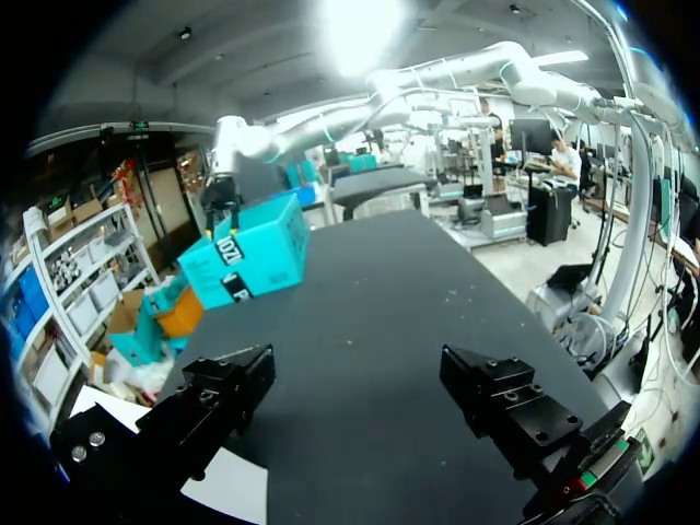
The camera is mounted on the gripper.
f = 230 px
What's the distance from my viewpoint to pixel (x=226, y=104)? Roughly is fine.
Answer: 3.18 m
Which is closer to the camera if you compare pixel (x=233, y=440) and pixel (x=294, y=142)?
Answer: pixel (x=233, y=440)
What's the depth of pixel (x=338, y=417) in this frame? Roughly is fine.
Answer: 0.23 m
